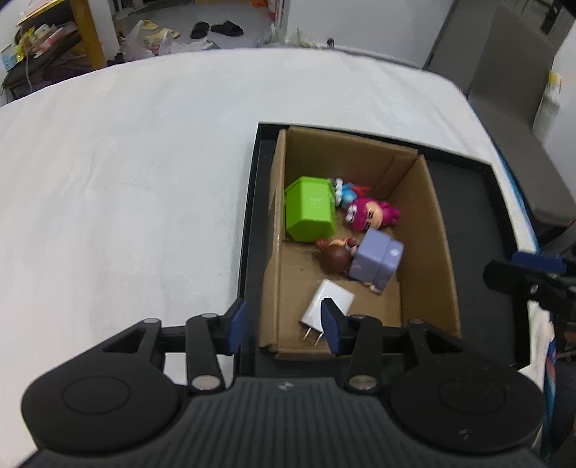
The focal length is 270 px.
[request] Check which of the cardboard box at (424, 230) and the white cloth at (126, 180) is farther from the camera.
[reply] The white cloth.
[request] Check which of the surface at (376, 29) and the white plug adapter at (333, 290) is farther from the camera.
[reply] The surface at (376, 29).
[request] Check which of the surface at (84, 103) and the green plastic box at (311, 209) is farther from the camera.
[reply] The surface at (84, 103).
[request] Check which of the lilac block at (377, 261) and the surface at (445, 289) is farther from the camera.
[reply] The lilac block at (377, 261).
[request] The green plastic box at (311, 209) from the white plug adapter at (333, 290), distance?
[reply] 81 mm.
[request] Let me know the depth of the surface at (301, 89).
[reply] 451 mm.
